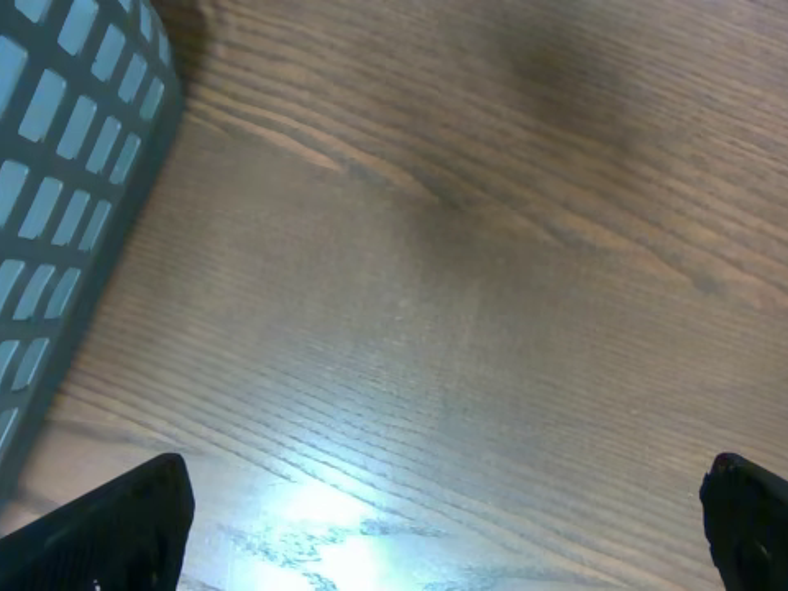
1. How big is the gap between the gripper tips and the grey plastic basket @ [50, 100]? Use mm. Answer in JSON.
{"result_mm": 209}
